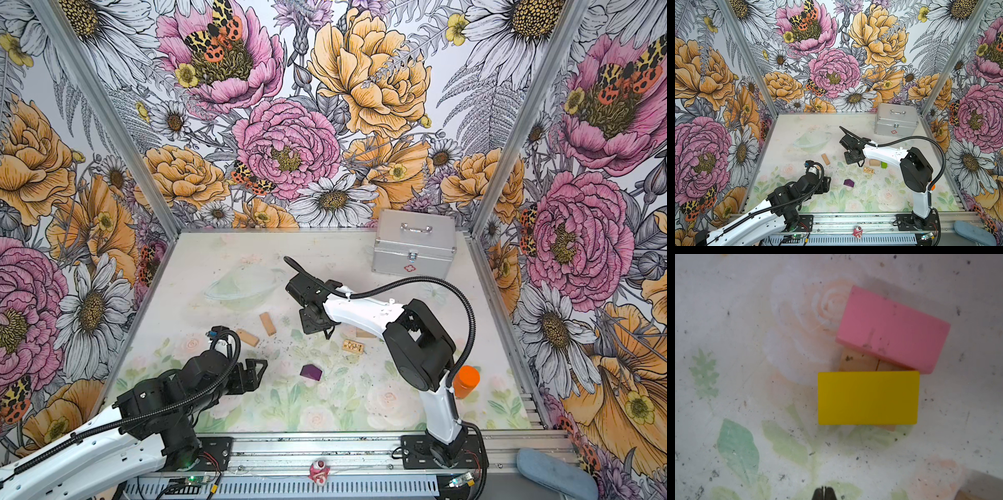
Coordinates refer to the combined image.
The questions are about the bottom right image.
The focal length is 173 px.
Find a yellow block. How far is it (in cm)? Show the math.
Position in the image: (868, 397)
Opposite edges: (817, 397), (918, 397)
Apparent span = 918 - 817 = 101 px
Real span ≈ 6.0 cm
Distance = focal length × real span / apparent span = 173 × 6.0 / 101 = 10.3 cm
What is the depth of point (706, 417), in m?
0.14
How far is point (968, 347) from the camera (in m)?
0.13
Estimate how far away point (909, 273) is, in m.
0.12
